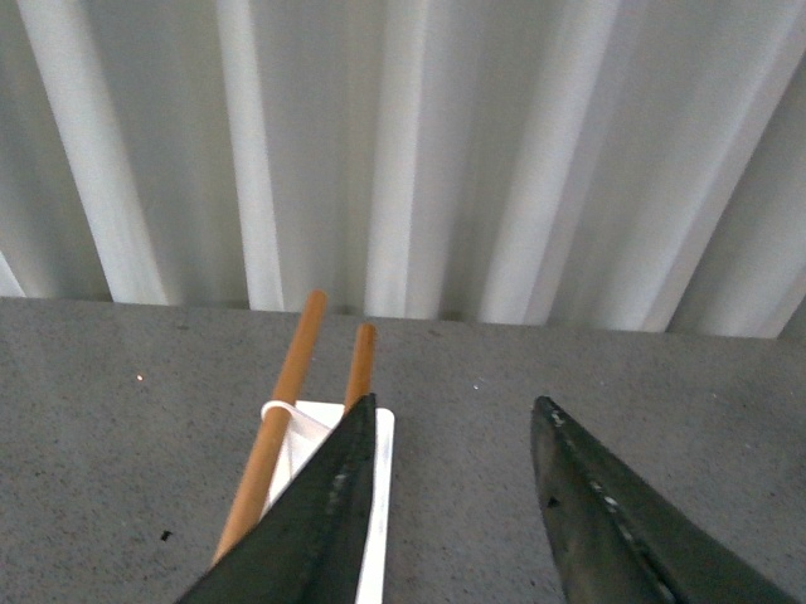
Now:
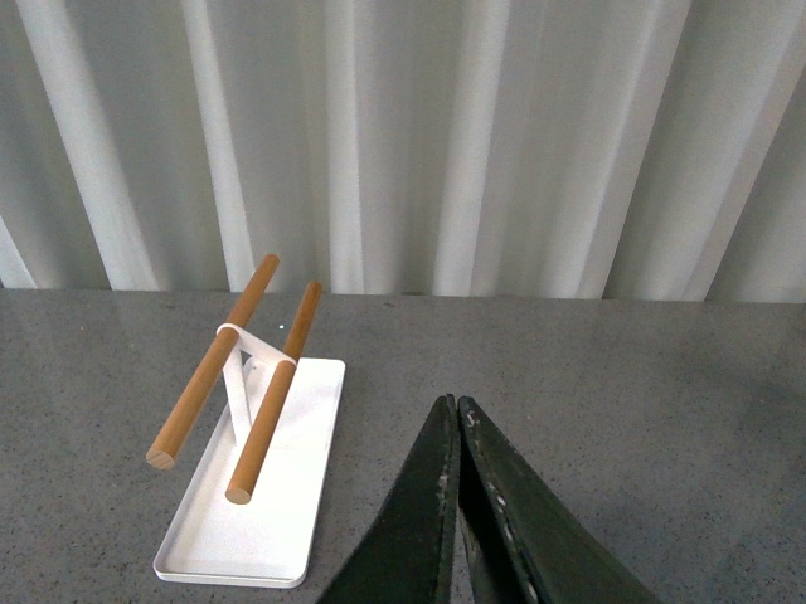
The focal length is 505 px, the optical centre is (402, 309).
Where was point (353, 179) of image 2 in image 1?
[405, 191]
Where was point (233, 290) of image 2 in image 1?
[255, 307]
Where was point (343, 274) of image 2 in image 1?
[381, 295]
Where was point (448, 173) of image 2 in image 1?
[515, 188]
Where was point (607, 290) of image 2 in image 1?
[673, 321]
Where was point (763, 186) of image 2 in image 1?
out of view
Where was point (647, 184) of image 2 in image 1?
[734, 207]
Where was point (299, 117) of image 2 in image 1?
[343, 114]
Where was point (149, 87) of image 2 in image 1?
[166, 71]
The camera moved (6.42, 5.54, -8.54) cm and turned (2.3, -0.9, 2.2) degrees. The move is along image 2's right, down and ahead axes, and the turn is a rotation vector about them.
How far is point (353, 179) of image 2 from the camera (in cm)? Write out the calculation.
Same point in image 1: (405, 191)
Lens distortion: small
Corrected for the turn = (405, 191) rotated by (-2.3, 0.9, -2.2) degrees = (409, 212)
Parallax in x = 409 - 353 = 56 px
Pixels from centre = 409 - 402 = 7 px
Depth = (focal length * move right - pixels from centre * move ahead) / parallax = (505 * 6.42 - 7 * (-8.54)) / 56 = (3242.1 - (-59.78)) / 56 = 3301.88 / 56 = 59.0 cm
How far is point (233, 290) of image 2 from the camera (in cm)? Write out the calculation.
Same point in image 1: (255, 307)
Lens distortion: small
Corrected for the turn = (255, 307) rotated by (-2.3, 0.9, -2.2) degrees = (264, 333)
Parallax in y = 333 - 290 = 43 px
Pixels from centre = 333 - 309 = 24 px
Depth = (focal length * move down - pixels from centre * move ahead) / parallax = (505 * 5.54 - 24 * (-8.54)) / 43 = (2797.7 - (-204.96)) / 43 = 3002.66 / 43 = 69.8 cm
